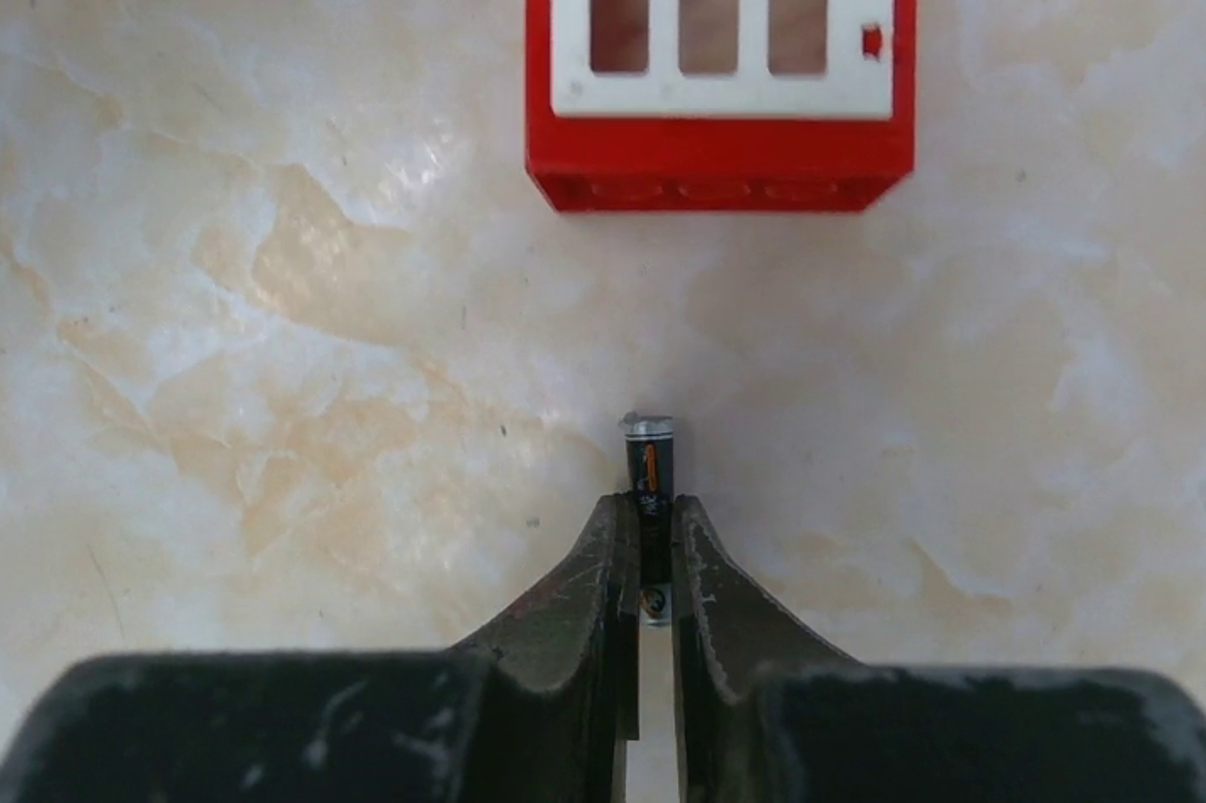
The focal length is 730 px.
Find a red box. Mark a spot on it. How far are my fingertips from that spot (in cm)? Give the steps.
Where the fingertips would meet: pixel (655, 512), depth ≈ 14.9 cm
Red box: pixel (719, 166), depth ≈ 11.9 cm
Ahead = object depth − fingertip depth = 11.9 − 14.9 = -3.0 cm
Right of the fingertips ≈ 1.1 cm
Down from the fingertips ≈ -6.0 cm
Straight-line distance = √(ahead² + right² + down²) = √((-3.0)² + 1.1² + (-6.0)²) = 6.8 cm
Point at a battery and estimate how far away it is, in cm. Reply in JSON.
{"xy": [652, 462], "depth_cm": 14.3}
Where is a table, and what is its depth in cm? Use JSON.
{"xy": [263, 338], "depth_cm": 15.1}
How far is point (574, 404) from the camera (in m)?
0.152
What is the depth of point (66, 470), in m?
0.152
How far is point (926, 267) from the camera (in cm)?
15.1
